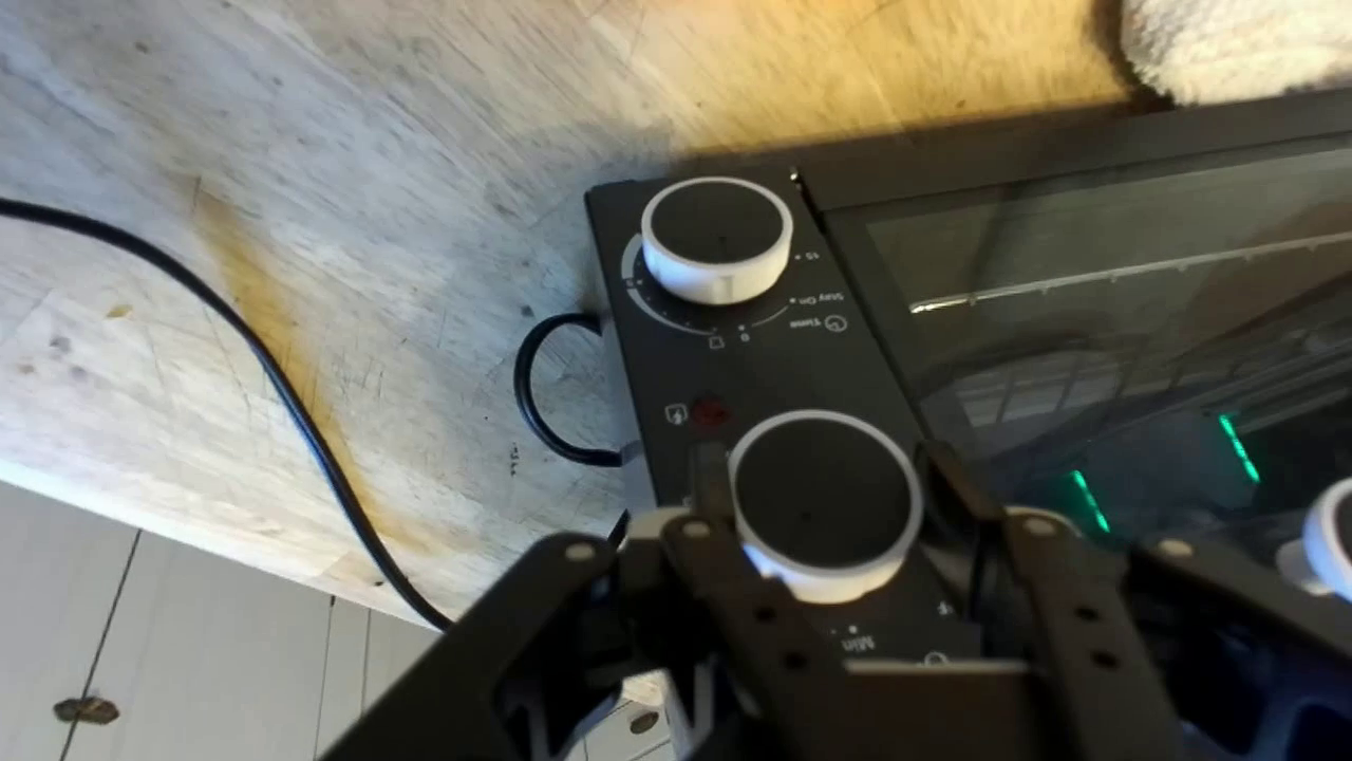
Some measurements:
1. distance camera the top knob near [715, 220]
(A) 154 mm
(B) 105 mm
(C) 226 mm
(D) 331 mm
C
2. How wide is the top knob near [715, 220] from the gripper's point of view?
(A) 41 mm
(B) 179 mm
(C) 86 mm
A
